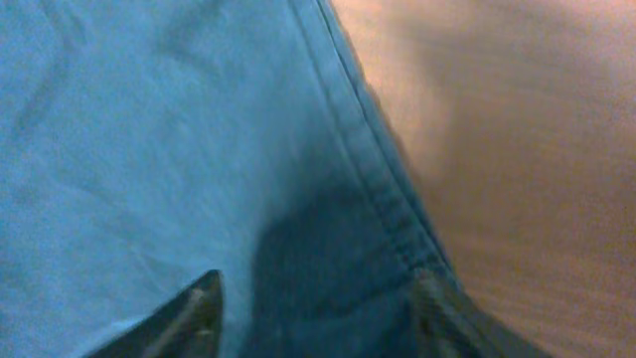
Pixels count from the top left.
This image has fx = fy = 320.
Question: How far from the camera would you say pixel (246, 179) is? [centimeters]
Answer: 13.4

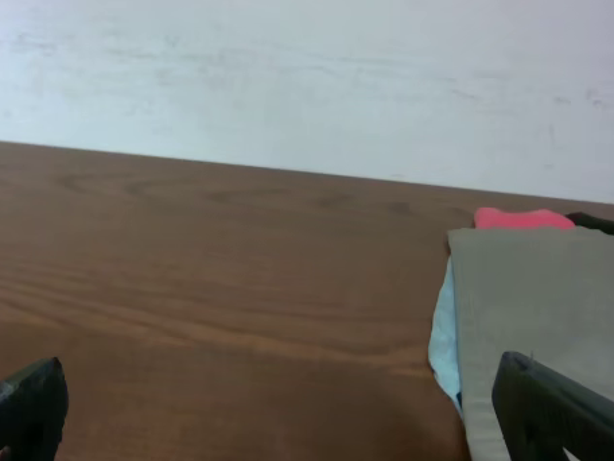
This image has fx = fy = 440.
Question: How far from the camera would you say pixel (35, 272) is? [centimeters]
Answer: 36.6

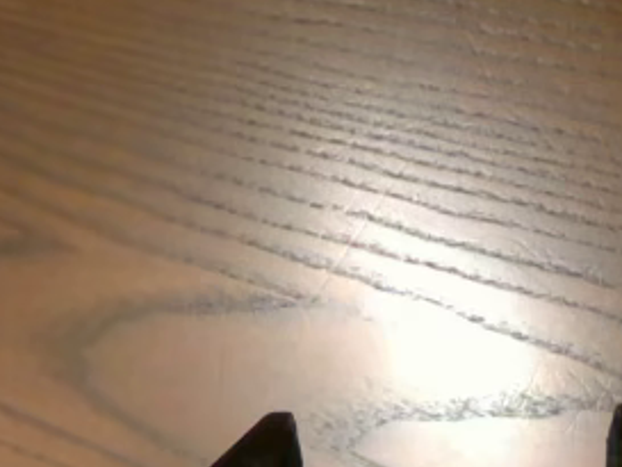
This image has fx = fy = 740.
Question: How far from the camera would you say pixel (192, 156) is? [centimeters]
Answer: 21.5

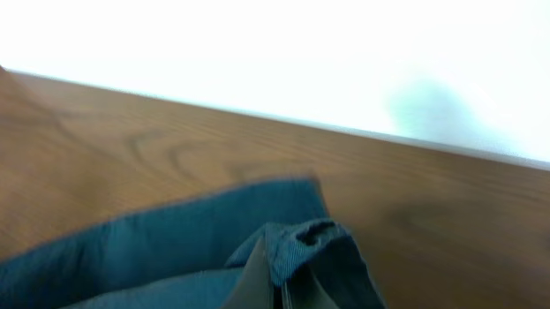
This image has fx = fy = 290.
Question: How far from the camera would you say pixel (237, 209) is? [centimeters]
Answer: 33.5

